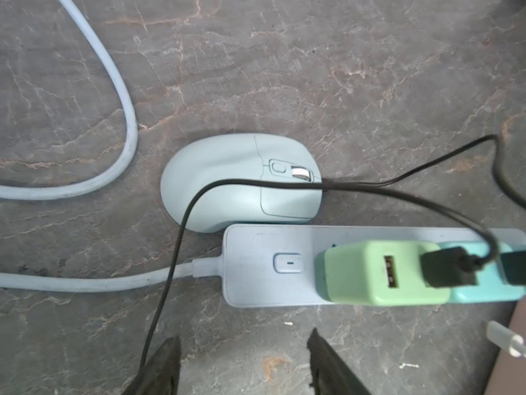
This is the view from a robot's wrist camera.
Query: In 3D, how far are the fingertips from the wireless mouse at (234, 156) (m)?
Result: 0.094 meters
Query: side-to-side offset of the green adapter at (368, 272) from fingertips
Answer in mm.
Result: Right 52 millimeters
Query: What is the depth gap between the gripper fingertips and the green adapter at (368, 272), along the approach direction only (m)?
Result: 0.015 meters
